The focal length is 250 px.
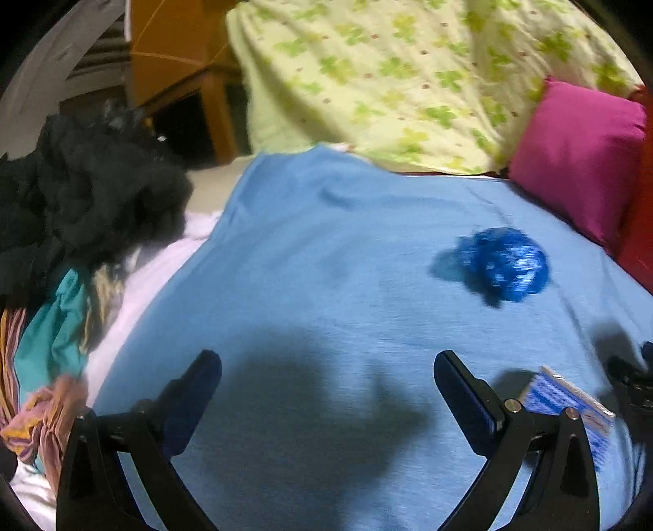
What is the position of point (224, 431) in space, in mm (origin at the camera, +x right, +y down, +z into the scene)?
(-78, 116, 155)

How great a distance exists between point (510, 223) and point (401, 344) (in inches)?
11.28

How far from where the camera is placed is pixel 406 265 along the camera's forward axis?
10.96 inches

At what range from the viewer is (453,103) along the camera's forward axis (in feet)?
1.96

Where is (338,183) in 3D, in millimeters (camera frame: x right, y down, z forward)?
(24, -192, 471)

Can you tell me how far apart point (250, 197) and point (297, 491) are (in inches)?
19.11

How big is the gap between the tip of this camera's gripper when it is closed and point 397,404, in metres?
0.08

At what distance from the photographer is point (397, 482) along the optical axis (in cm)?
11.4

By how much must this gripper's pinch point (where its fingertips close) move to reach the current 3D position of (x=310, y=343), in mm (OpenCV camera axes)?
(-14, 20, 84)

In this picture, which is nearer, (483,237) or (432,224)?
(483,237)

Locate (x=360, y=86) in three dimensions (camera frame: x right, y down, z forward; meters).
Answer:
(0.112, -0.631, 0.633)

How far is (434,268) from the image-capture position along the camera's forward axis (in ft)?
0.87

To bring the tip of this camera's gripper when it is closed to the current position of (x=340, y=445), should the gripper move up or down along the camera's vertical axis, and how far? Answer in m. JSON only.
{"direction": "down", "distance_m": 0.075}

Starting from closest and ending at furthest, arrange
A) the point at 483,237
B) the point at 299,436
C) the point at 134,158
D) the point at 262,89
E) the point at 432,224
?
the point at 299,436, the point at 483,237, the point at 432,224, the point at 134,158, the point at 262,89

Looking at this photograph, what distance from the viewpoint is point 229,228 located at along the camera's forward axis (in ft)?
1.42

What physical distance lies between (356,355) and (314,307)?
71mm

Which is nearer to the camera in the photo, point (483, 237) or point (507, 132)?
point (483, 237)

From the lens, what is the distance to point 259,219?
0.44 m

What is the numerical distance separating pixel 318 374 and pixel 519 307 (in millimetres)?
205

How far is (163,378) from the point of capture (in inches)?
7.70

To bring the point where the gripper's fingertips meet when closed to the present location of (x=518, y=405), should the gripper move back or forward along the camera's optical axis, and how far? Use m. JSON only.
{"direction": "back", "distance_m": 0.071}

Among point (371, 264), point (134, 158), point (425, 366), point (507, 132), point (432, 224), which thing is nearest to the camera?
point (425, 366)

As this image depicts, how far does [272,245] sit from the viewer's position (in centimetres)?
36.0

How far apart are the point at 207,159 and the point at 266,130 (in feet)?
0.80

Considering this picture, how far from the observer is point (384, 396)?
16.6 centimetres

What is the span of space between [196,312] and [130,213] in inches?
10.61
